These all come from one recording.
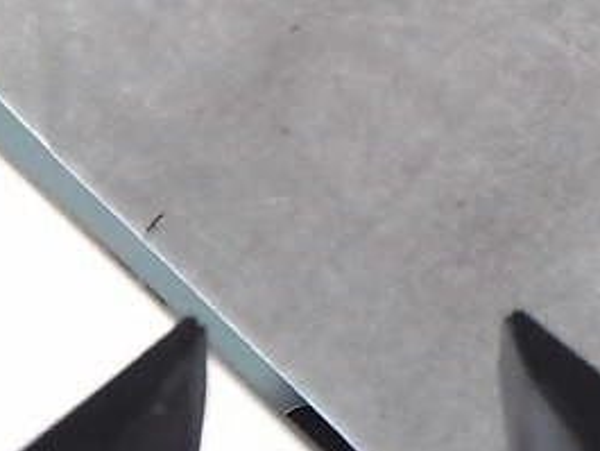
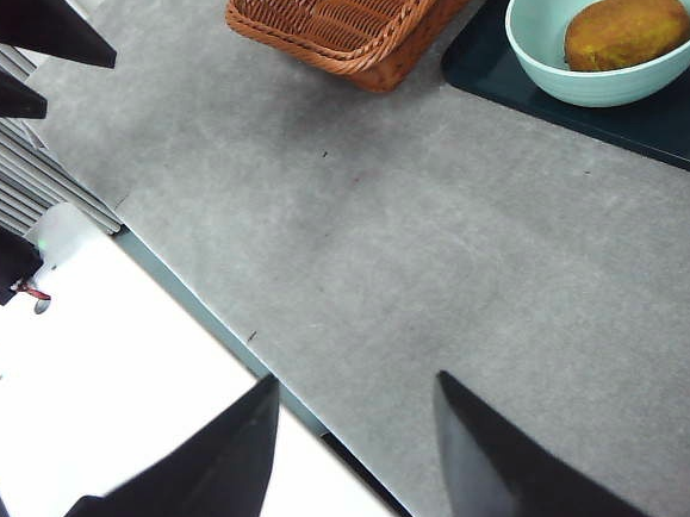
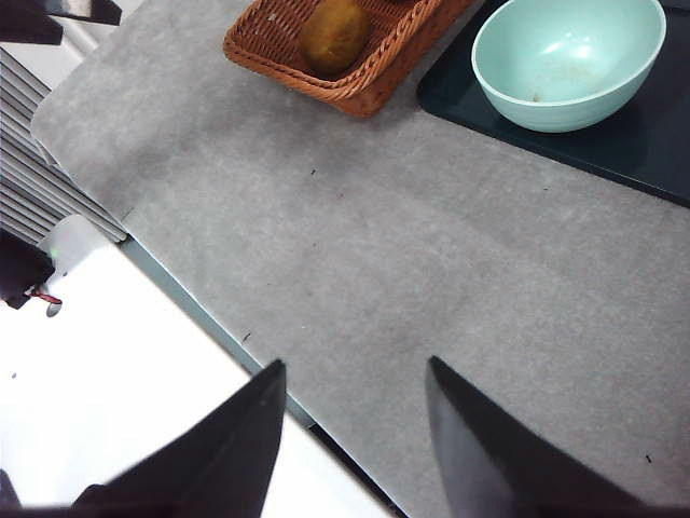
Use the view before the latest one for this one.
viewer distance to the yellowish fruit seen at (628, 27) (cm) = 31.6
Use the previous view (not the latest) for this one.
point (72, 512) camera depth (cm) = 34.5
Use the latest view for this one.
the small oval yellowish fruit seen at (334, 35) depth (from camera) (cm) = 43.5
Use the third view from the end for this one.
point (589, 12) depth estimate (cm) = 33.6
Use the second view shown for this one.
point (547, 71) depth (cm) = 31.4
